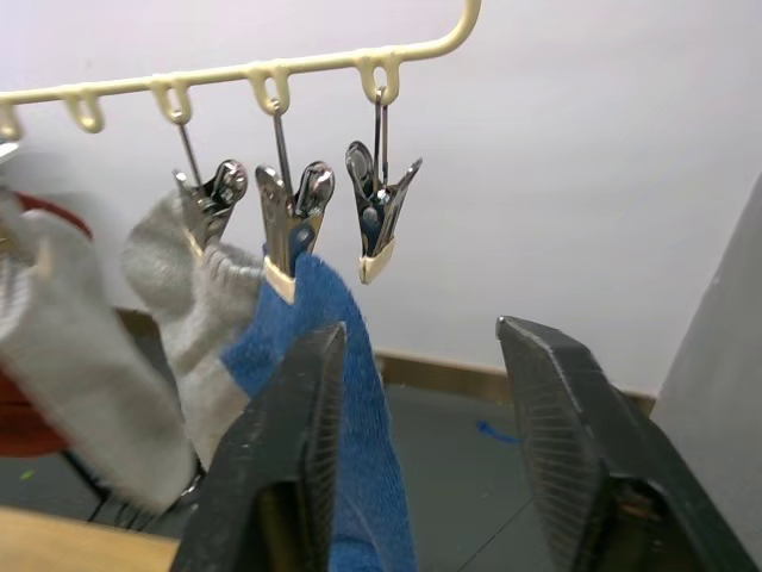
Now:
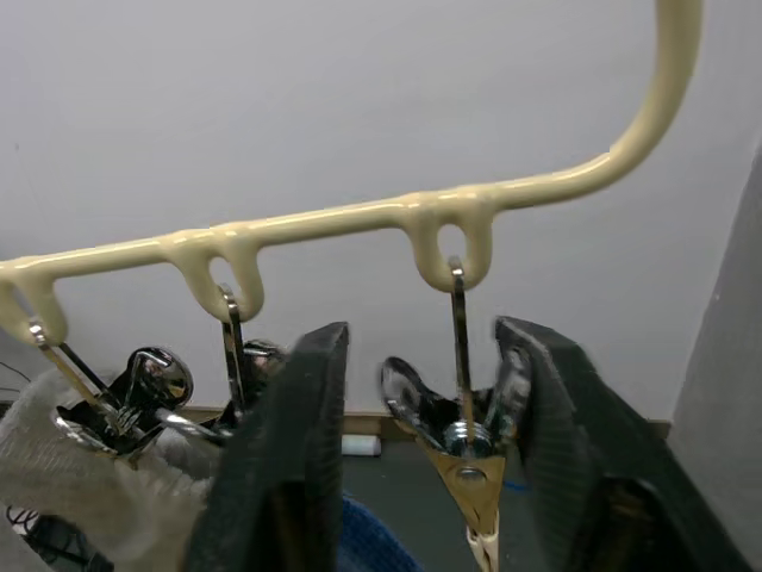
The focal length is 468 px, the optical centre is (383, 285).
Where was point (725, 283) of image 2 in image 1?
[727, 268]
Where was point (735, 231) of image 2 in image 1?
[743, 219]
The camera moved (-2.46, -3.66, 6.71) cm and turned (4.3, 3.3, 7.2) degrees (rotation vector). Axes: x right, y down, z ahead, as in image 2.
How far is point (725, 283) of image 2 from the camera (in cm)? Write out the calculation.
Match in image 1: (727, 268)
Lens distortion: small
Without the rotation = (727, 268) rotated by (-4.3, -3.3, -7.2) degrees = (684, 263)
Parallax in x = 684 - 725 = -41 px
Pixels from centre = 684 - 383 = 301 px
Depth = (focal length * move right - pixels from centre * move ahead) / parallax = (468 * (-2.46) - 301 * 6.71) / (-41) = (-1151.28 - 2019.71) / (-41) = -3170.99 / (-41) = 77.3 cm
